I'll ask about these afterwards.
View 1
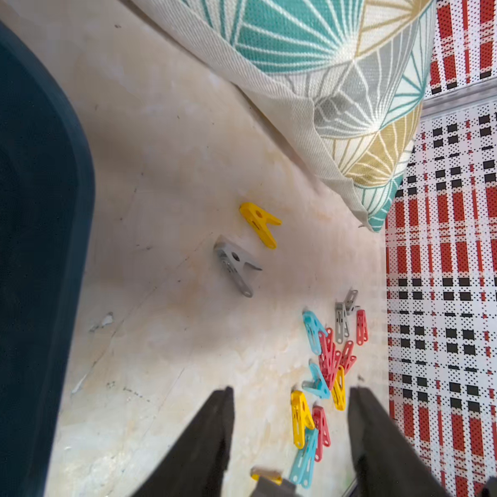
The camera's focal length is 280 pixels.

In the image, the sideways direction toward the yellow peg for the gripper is right.
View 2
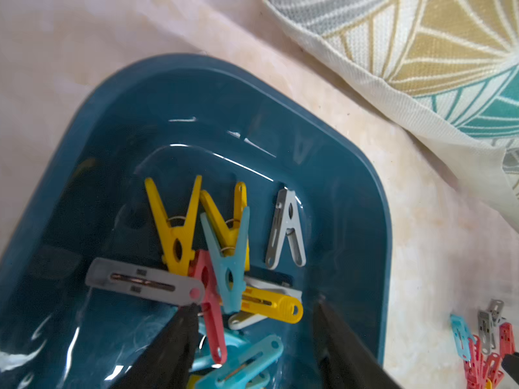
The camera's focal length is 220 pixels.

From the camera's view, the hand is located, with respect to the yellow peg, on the right.
